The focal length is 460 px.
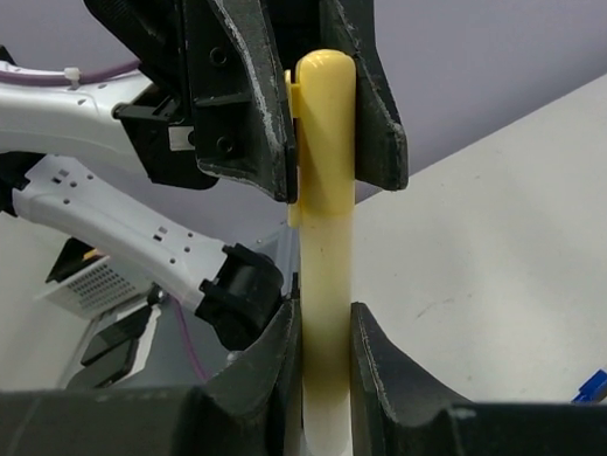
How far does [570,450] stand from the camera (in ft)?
0.099

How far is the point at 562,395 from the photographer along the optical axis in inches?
13.19

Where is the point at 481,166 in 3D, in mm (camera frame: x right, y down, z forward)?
(233, -80, 588)

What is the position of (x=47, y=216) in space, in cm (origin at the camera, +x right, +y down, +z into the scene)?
(-23.3, -1.0, 43.0)

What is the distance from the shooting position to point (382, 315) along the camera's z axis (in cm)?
50.9

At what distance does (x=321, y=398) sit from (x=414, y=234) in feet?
1.522

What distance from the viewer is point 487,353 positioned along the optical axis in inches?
15.70

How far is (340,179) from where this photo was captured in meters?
0.113

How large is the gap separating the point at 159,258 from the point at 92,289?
1.730 ft

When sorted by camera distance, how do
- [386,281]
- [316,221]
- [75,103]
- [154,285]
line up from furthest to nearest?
[154,285] > [386,281] > [75,103] > [316,221]

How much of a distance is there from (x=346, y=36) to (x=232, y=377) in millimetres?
93

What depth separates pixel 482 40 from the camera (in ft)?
1.954

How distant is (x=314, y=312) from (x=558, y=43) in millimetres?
637

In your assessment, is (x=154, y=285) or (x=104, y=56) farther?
(x=154, y=285)

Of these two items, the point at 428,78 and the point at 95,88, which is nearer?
the point at 95,88

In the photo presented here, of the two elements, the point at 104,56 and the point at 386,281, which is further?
the point at 104,56

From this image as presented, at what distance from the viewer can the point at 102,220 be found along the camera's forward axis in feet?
1.422

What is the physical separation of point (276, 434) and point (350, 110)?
7.2cm

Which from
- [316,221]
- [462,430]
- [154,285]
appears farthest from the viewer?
[154,285]

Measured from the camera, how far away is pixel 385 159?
0.341ft

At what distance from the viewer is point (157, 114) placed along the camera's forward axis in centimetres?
28.7

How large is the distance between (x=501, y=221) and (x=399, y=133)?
44.4 cm

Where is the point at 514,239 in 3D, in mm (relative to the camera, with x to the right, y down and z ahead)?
(223, 12, 472)
